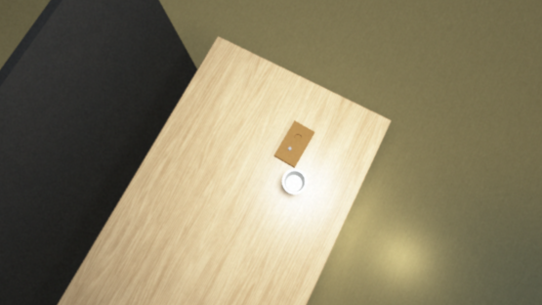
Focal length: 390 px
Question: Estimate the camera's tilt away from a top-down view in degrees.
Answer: 9 degrees

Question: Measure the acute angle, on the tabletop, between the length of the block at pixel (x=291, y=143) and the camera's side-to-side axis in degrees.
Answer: 60 degrees

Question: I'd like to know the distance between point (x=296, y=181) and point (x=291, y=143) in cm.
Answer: 9.6 cm

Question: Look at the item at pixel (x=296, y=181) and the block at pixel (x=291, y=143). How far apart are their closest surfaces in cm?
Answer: 1.2 cm

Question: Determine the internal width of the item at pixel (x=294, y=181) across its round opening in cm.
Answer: 5.1 cm

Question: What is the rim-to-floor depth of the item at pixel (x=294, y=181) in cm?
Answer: 5.6 cm

